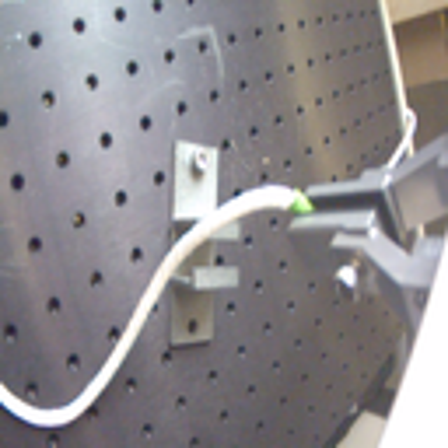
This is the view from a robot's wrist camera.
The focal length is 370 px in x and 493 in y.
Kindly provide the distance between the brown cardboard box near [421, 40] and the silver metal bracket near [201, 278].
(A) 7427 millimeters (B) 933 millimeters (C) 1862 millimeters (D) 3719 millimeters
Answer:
(B)
